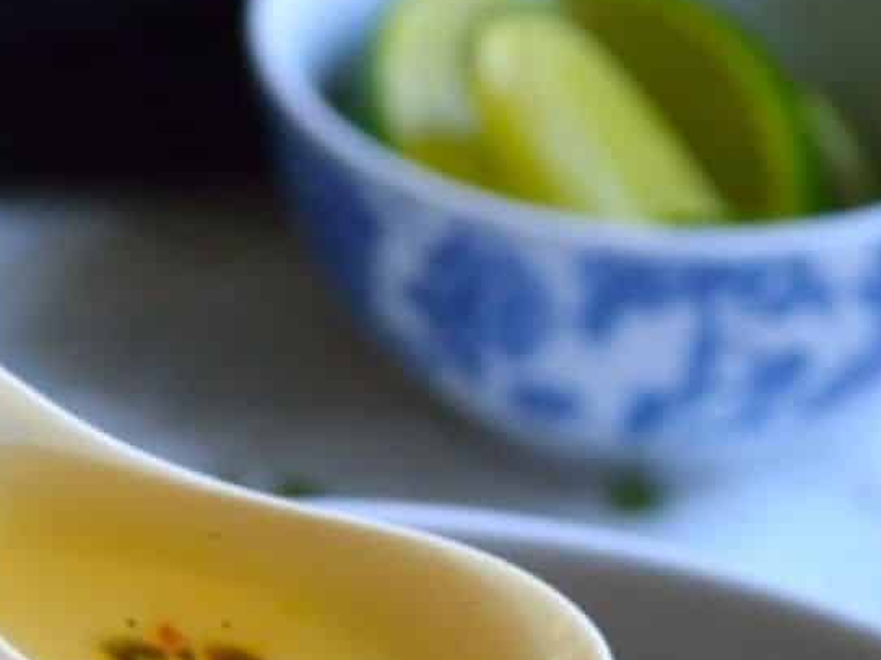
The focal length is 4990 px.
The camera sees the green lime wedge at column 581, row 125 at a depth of 25.2 inches.
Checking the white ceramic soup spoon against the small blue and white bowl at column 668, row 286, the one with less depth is the white ceramic soup spoon.
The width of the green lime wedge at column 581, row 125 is 0.8 inches.
